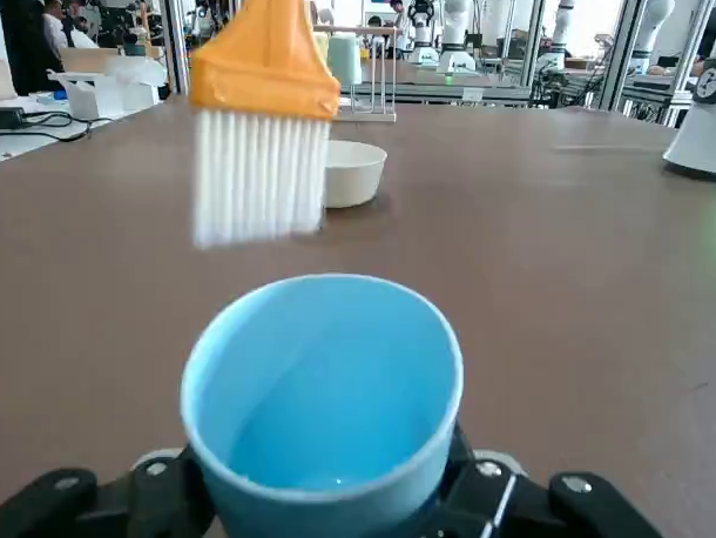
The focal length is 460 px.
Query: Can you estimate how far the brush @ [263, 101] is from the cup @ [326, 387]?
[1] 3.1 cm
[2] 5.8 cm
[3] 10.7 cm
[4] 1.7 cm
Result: [3]
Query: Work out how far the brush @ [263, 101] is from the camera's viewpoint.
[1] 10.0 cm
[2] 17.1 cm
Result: [2]
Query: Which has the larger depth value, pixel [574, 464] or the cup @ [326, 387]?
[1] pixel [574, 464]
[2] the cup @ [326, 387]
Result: [1]
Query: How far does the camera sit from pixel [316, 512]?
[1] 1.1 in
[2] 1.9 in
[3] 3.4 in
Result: [3]
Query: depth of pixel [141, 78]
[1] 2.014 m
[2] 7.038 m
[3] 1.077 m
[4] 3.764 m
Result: [3]
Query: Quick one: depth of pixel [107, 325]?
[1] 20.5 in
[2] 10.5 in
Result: [2]
